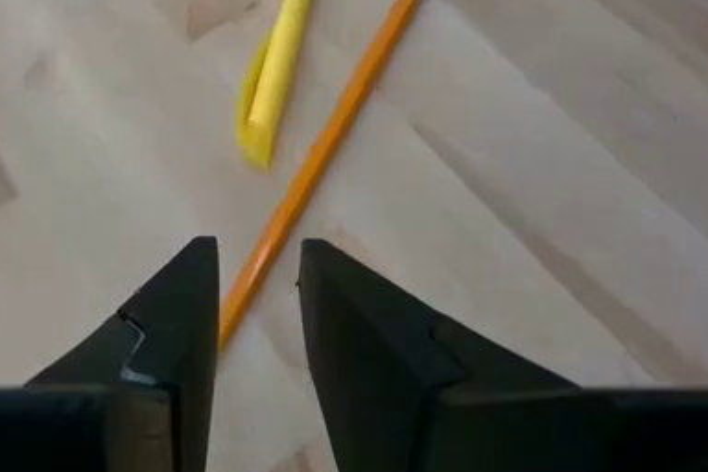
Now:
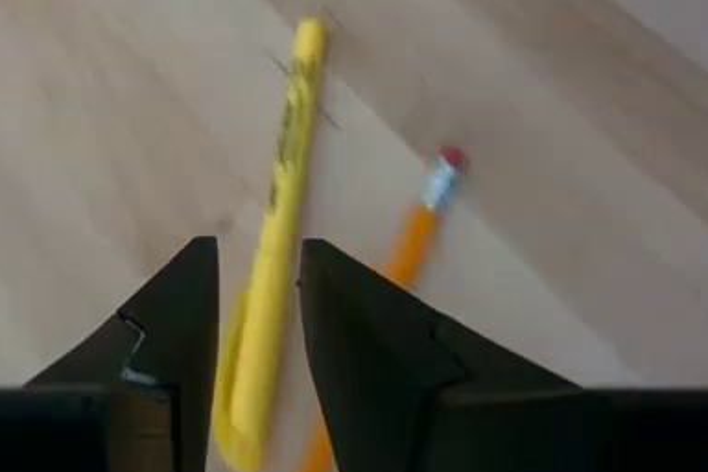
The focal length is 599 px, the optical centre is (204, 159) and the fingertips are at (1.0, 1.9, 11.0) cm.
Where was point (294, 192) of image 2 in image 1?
out of view
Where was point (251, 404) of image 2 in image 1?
[271, 96]
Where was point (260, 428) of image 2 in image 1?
[276, 114]
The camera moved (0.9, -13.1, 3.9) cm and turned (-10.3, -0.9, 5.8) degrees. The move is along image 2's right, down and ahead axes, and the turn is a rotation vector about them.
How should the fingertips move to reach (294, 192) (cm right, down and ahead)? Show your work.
Match in image 1: out of view, so can't triangulate
Depth by eye ≈ 18.8 cm
Right of the camera = (x - centre x) * depth / focal length = (294 - 204) * 18.8 / 599 = 2.8 cm
Down from the camera = (y - centre y) * depth / focal length = (192 - 159) * 18.8 / 599 = 1.0 cm
Offset = (right, down, depth) - fingertips = (2.8, 1.0, 18.8) - (1.0, 1.9, 11.0) = (1.8, -0.9, 7.8) cm
Is that point where the fingertips would close? no
